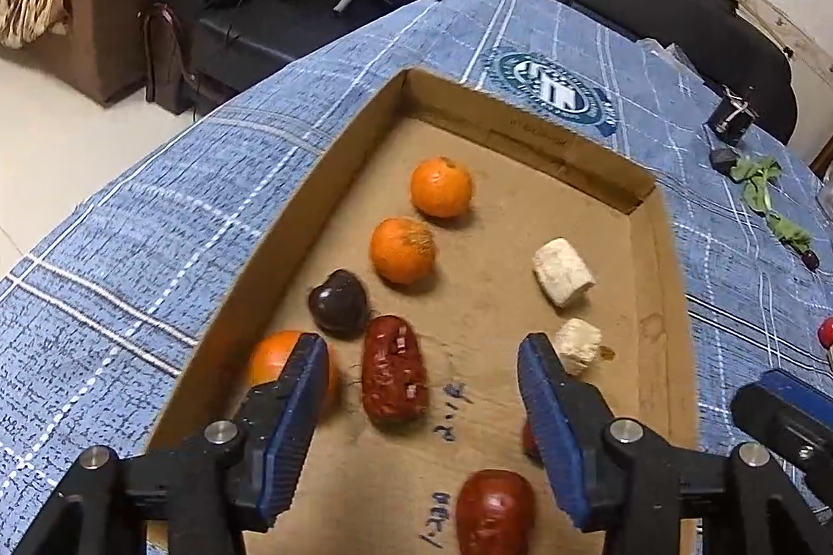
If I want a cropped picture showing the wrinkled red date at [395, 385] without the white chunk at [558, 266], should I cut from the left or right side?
Right.
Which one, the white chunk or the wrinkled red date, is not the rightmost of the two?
The wrinkled red date.
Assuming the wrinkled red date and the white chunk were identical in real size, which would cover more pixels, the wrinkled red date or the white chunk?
The wrinkled red date.
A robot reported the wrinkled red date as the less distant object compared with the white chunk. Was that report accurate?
Yes.
